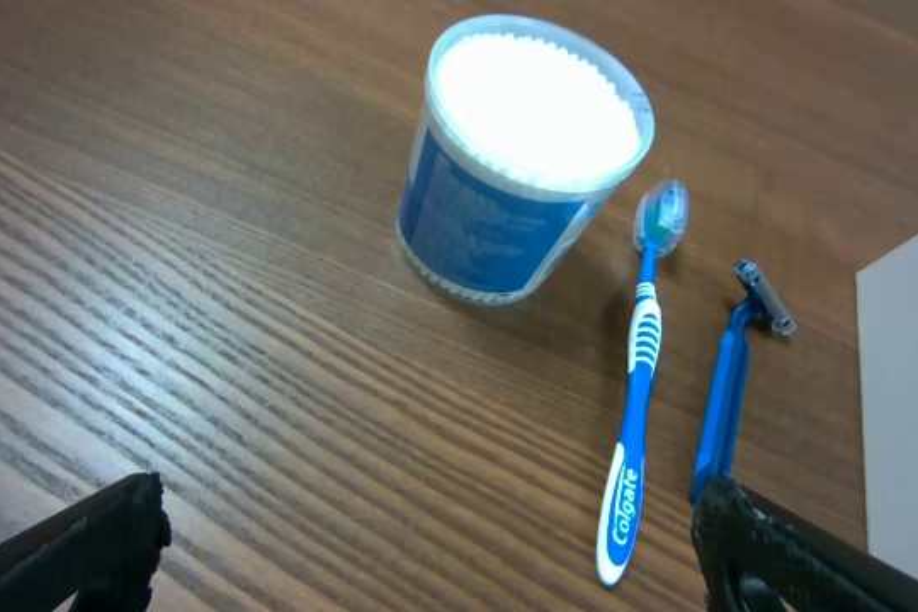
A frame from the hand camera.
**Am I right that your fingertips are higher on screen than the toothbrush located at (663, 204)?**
no

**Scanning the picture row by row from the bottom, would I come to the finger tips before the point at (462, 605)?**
no

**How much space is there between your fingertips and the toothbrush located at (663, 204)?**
8.6 inches

